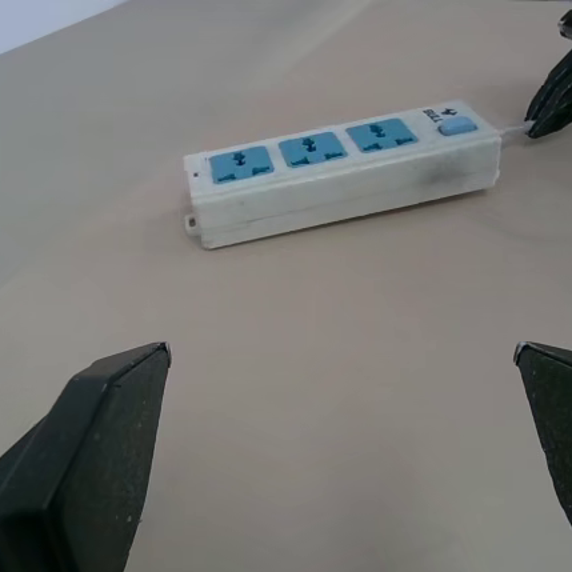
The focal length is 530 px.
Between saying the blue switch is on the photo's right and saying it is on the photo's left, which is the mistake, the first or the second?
The second

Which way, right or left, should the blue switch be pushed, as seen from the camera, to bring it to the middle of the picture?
Left

